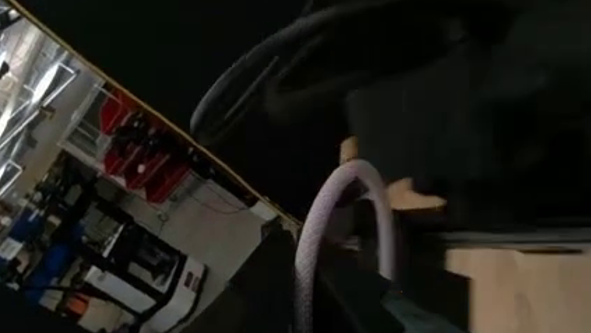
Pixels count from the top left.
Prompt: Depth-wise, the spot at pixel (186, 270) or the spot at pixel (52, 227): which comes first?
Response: The spot at pixel (52, 227)

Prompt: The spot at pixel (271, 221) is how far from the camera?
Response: 3.16 metres

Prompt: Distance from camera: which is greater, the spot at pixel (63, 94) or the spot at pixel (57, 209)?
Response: The spot at pixel (63, 94)

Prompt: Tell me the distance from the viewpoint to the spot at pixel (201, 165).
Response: 3.05 metres

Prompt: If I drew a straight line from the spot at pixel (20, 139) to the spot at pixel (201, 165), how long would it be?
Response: 2.53 metres

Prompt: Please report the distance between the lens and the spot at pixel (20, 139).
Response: 4.33 metres

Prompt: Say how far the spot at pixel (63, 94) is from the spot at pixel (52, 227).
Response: 2.06 metres

